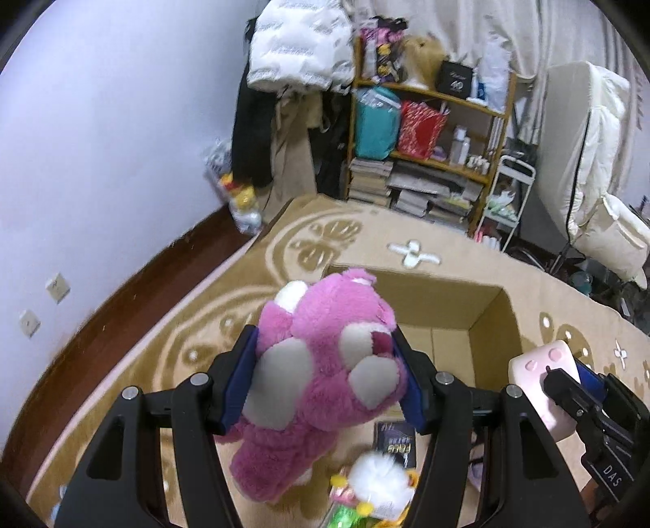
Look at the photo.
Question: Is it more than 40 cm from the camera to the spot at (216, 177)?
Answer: yep

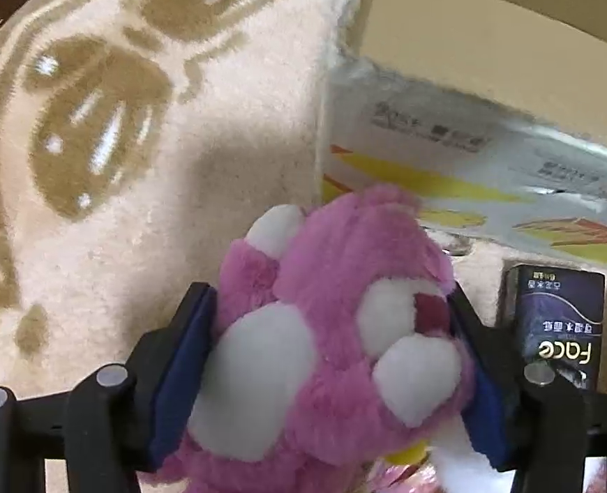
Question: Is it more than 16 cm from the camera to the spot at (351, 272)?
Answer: nope

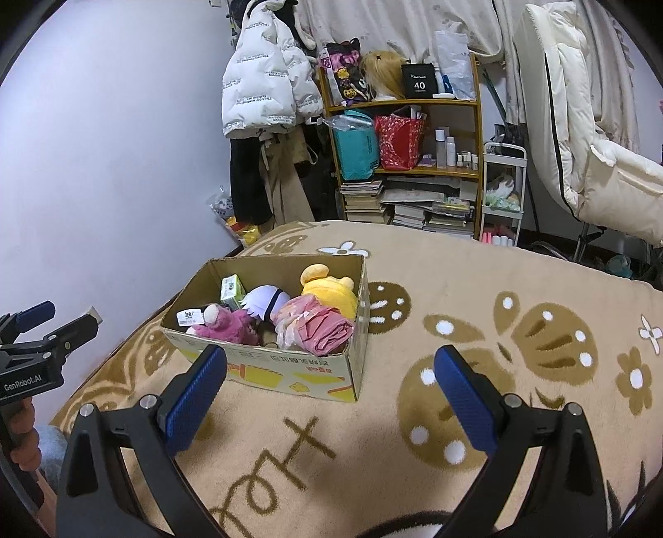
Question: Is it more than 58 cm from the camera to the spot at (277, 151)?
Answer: yep

